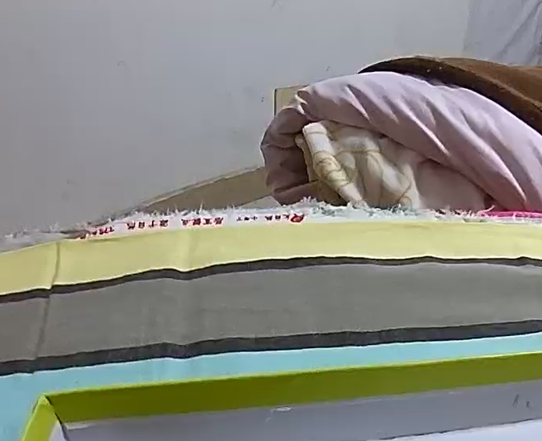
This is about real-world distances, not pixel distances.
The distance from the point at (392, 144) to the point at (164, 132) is 77.1 cm.
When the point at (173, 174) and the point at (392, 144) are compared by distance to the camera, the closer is the point at (392, 144).
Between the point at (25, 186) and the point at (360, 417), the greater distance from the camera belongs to the point at (25, 186).
